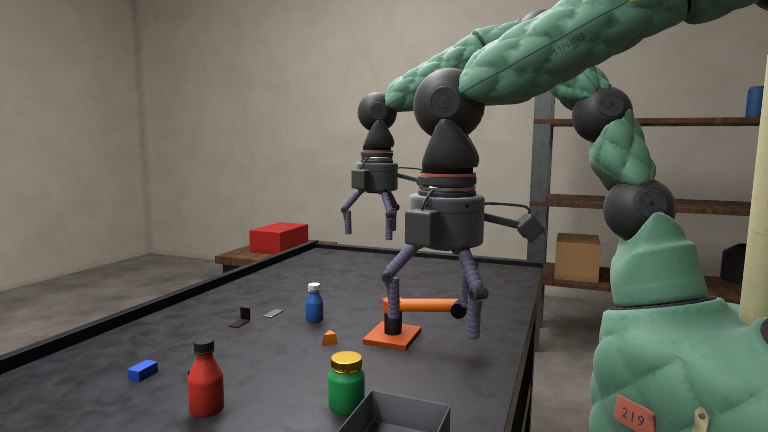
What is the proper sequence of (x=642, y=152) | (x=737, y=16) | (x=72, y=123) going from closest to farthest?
1. (x=642, y=152)
2. (x=737, y=16)
3. (x=72, y=123)

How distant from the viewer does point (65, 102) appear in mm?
4908

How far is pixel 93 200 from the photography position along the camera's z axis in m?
5.26

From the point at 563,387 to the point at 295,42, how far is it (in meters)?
3.94

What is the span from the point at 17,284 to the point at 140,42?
2.86 meters

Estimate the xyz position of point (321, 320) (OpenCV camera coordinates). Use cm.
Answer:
(-16.8, 28.1, 134.8)

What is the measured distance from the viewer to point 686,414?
68.5cm

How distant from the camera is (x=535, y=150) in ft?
10.07

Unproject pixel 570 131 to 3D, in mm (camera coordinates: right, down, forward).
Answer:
(1566, -709, 4203)

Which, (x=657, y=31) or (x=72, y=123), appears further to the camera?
(x=72, y=123)

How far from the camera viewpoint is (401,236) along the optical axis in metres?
4.86

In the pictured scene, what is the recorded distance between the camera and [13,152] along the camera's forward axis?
4.48m

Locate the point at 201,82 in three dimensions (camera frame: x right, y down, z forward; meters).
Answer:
(-1.979, -1.448, 5.431)

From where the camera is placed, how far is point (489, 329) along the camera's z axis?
1.30 metres

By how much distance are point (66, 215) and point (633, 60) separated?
5.38 meters

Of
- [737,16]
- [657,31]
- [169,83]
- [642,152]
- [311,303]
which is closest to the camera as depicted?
[657,31]

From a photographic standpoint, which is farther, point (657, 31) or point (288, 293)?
point (288, 293)

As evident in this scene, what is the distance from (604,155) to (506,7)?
12.496ft

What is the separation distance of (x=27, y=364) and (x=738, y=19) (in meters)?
4.64

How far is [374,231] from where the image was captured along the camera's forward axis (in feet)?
16.24

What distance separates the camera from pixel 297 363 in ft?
3.59

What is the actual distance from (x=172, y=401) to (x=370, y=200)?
158.64 inches

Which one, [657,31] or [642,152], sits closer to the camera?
[657,31]
